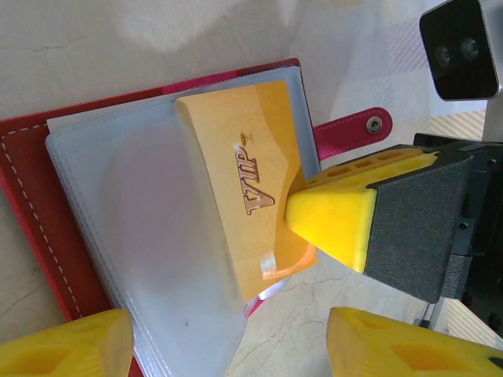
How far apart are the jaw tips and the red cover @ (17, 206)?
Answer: 6.2 centimetres
